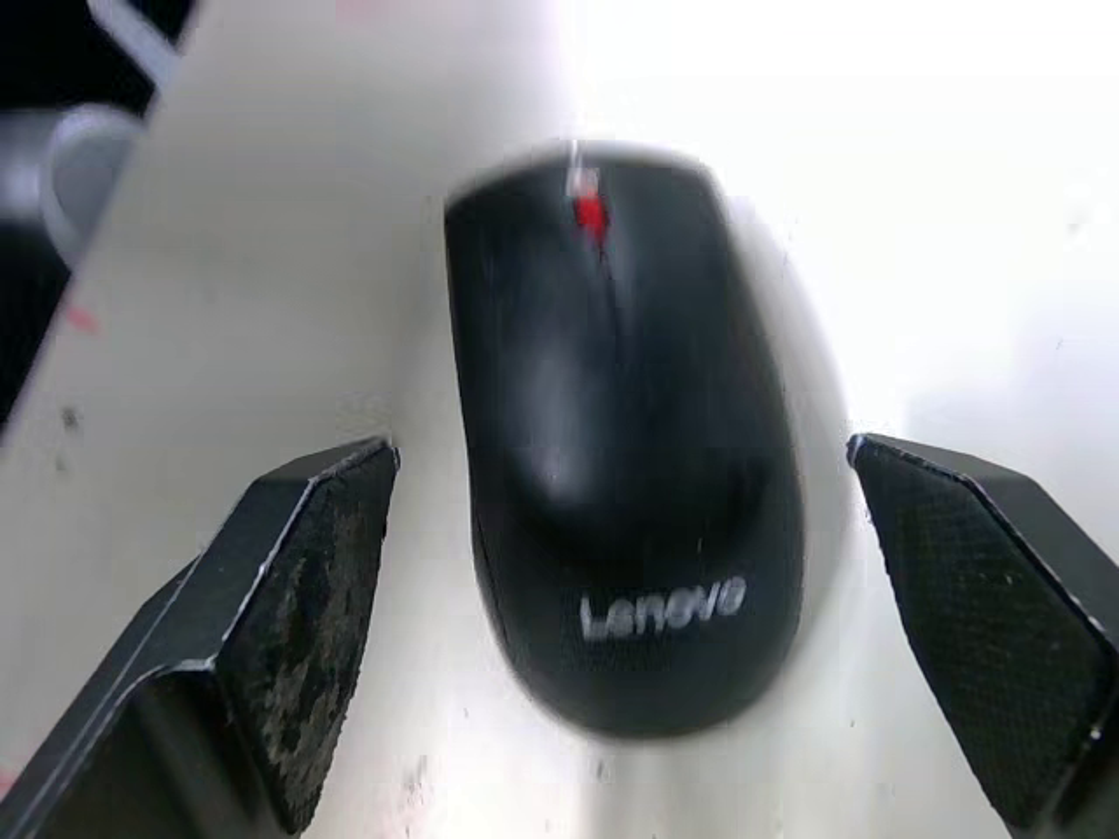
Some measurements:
Operator: How much jaw opening does the mouse cover at (619,437) require?
A. 0.032 meters
B. 0.057 meters
Robot: B
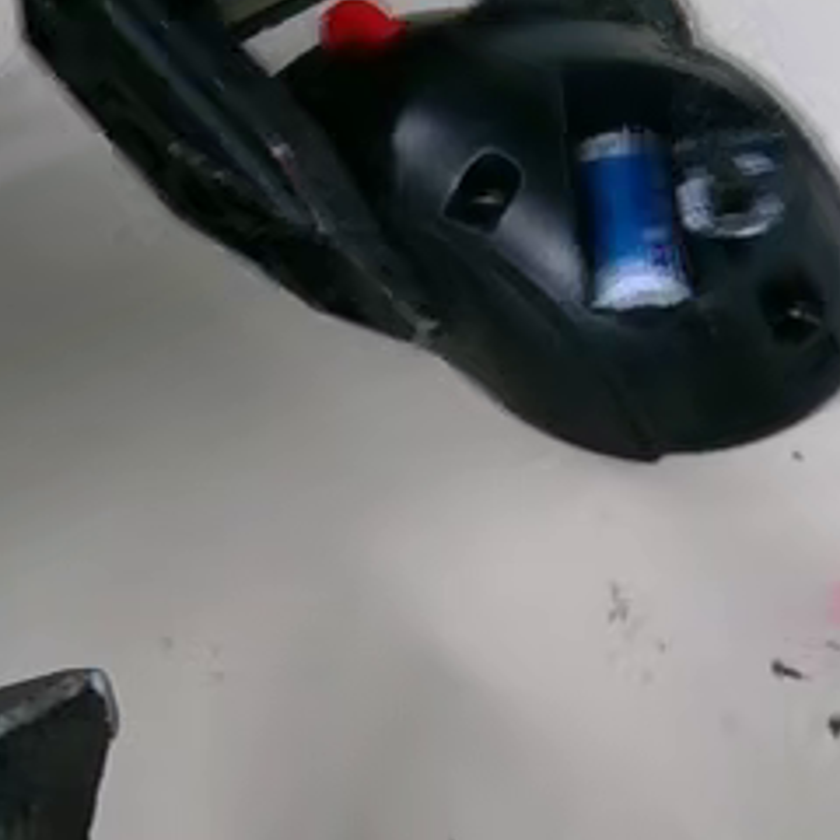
Operator: How much jaw opening does the small blue battery at (628,218) require?
Robot: 0.012 meters
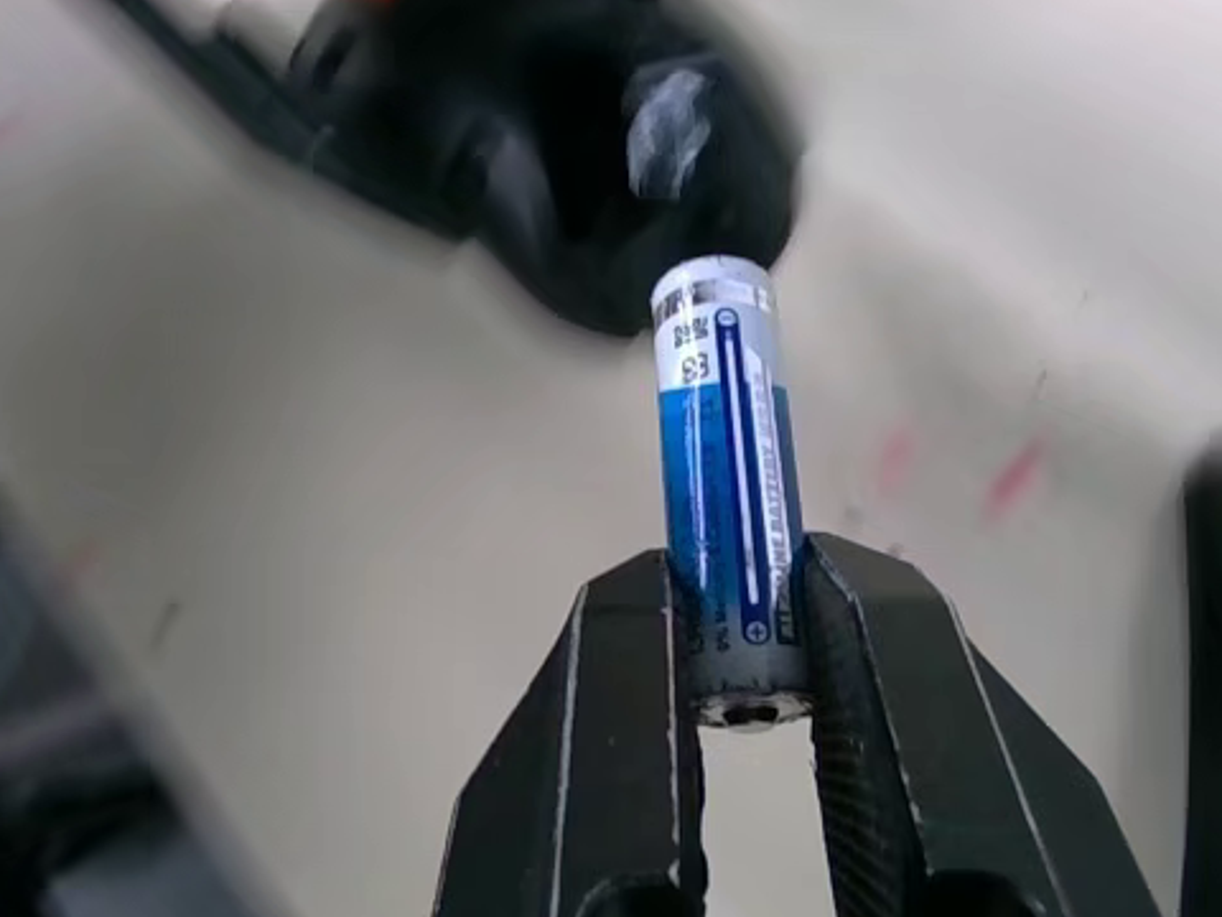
Operator: How much jaw opening does the battery at (729,485) require?
Robot: 0.013 meters
